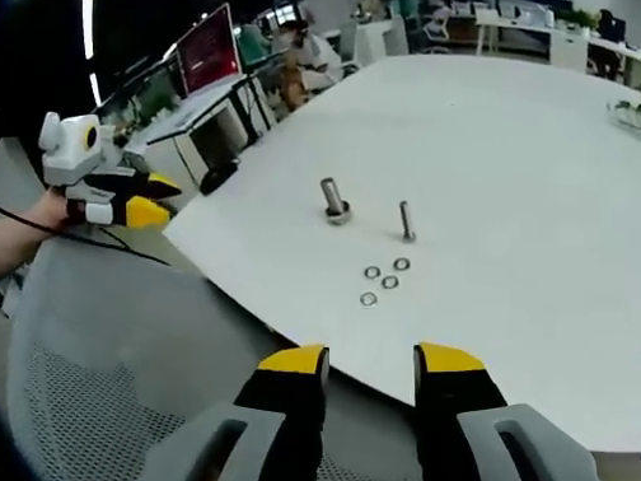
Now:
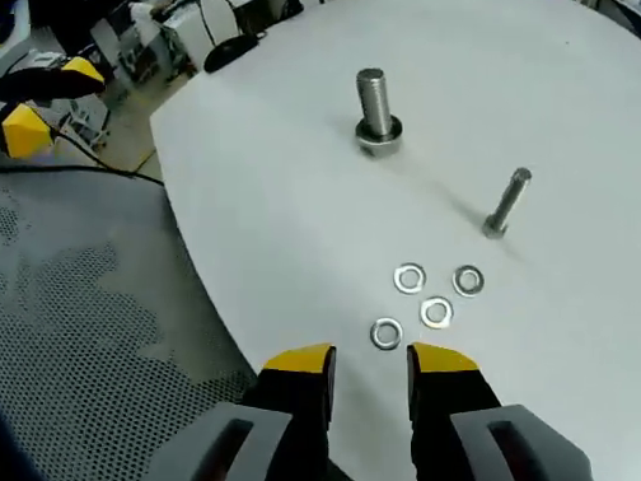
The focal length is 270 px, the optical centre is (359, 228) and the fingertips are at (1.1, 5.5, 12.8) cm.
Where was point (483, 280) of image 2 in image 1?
[409, 262]
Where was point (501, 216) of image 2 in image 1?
[408, 231]
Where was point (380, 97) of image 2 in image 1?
[334, 192]
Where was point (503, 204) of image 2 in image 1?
[405, 224]
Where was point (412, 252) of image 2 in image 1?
[367, 263]
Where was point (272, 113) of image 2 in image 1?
[269, 215]
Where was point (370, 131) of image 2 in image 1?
[333, 212]
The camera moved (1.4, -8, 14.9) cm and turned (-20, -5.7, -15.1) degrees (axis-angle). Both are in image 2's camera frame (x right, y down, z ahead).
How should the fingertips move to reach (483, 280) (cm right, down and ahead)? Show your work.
In image 1: (409, 262)
Lens distortion: small
With the camera's turn undone = (409, 262) rotated by (20, 5.7, 15.1) degrees = (440, 183)
Shift in y = 183 − 280 = -97 px
Pixels from centre = 183 − 228 = -45 px
Depth = (focal length × move down − pixels from centre × move ahead) ÷ shift = (270 × (-8) − (-45) × 14.9) ÷ (-97) = (-2160 − (-670.5)) ÷ (-97) = -1489.5 ÷ (-97) = 15.4 cm
Right of the camera ≈ 7.8 cm
Down from the camera ≈ 3.3 cm
Offset = (right, down, depth) − fingertips = (7.8, 3.3, 15.4) − (1.1, 5.5, 12.8) = (6.7, -2.2, 2.6) cm
Would the fingertips close on that exact spot? no
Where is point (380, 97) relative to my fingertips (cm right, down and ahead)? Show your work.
In image 1: (334, 192)
Lens distortion: too large to triangulate
Depth ≈ 16.2 cm
Right of the camera ≈ 1.4 cm
Down from the camera ≈ -8.6 cm
Offset = (right, down, depth) − fingertips = (1.4, -8.6, 16.2) − (1.1, 5.5, 12.8) = (0.3, -14.1, 3.4) cm
Would the fingertips close on that exact spot? no
